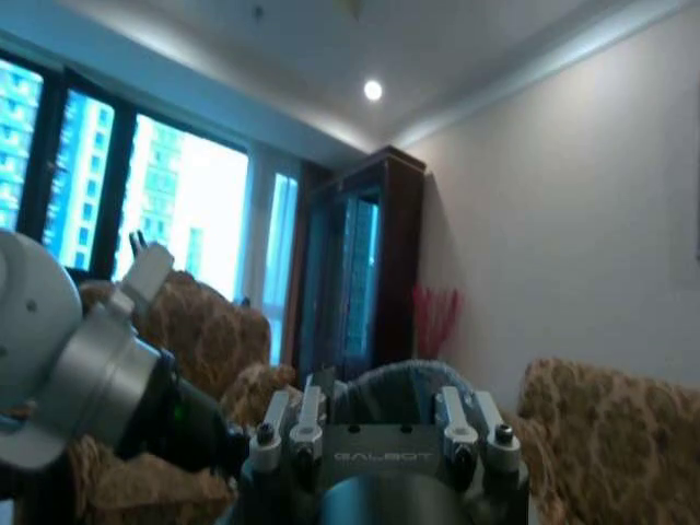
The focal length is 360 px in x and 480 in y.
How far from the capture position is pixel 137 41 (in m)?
2.657

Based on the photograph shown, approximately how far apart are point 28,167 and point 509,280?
4415mm

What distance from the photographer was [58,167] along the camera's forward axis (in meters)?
3.583

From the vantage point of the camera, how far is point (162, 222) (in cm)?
407.7

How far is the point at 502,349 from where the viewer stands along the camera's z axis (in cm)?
227.0

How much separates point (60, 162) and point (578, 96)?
4569 mm

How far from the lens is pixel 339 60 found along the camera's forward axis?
2.949 metres

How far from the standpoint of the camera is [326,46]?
2.820 meters

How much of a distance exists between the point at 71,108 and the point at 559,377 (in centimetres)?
464.1

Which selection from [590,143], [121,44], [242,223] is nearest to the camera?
[590,143]

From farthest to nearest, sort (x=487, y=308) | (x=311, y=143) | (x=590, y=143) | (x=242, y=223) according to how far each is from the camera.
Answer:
(x=242, y=223) → (x=311, y=143) → (x=487, y=308) → (x=590, y=143)

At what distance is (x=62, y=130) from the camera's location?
359.6cm

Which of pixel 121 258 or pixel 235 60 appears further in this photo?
pixel 121 258

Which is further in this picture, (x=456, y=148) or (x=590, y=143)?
(x=456, y=148)

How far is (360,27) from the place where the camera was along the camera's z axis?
2.595 meters

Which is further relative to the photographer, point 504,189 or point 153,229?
point 153,229

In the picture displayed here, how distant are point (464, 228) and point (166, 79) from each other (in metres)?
2.691

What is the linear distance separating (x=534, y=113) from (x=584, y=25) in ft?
1.435

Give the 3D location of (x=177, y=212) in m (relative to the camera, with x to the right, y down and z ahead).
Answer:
(-2.041, -0.479, 4.150)

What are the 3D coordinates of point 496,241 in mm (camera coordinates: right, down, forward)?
(994, -135, 2447)

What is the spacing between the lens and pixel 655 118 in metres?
1.755

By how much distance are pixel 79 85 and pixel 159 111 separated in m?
0.736

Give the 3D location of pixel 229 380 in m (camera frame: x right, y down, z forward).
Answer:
(-0.666, 0.458, 1.919)
